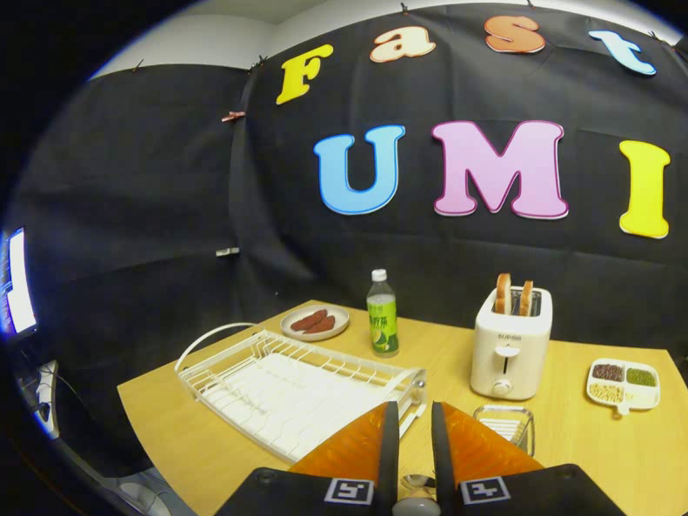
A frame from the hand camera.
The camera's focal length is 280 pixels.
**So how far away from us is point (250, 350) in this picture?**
25.3 inches

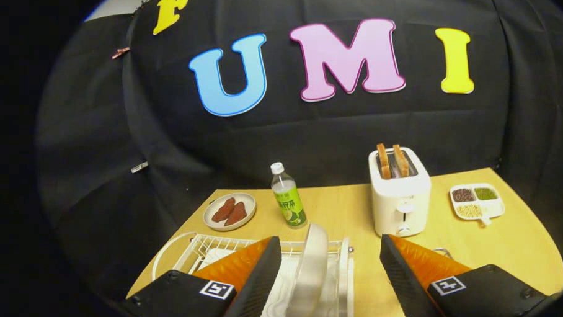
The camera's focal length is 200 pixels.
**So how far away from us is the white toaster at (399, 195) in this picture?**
12.6 inches

